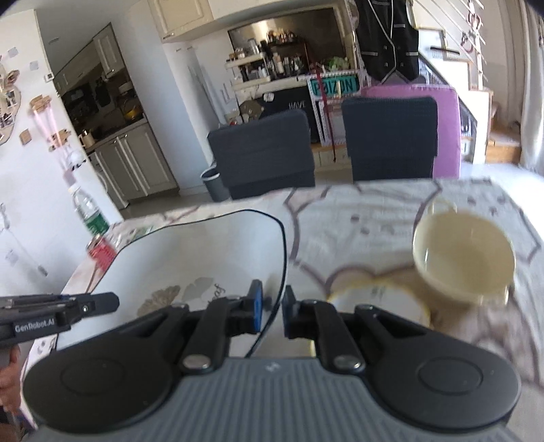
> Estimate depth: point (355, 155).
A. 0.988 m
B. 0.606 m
A.
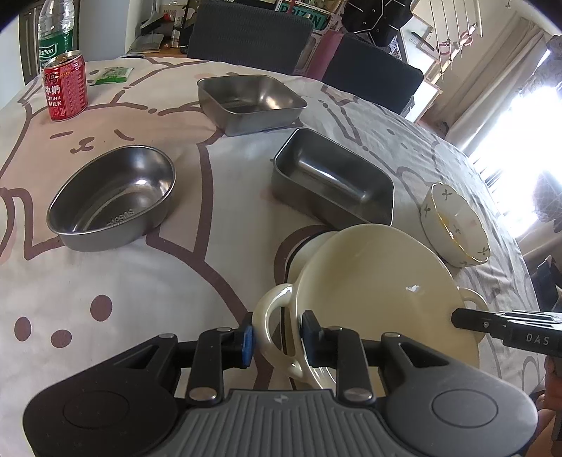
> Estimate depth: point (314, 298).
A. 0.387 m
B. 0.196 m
B.
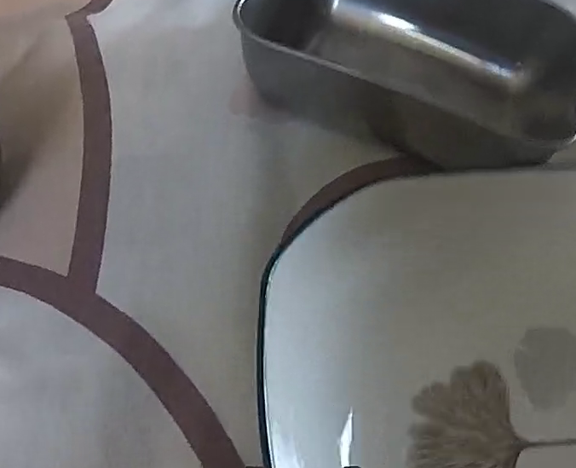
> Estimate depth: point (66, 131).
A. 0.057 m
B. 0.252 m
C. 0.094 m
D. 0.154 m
B.
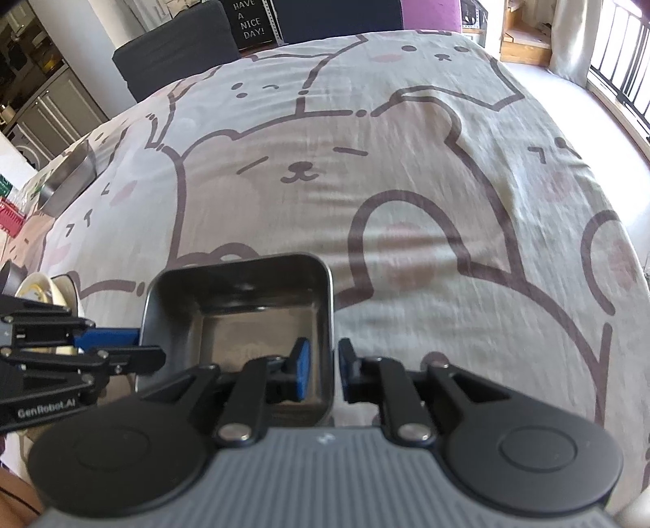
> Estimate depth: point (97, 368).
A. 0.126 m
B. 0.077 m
A.
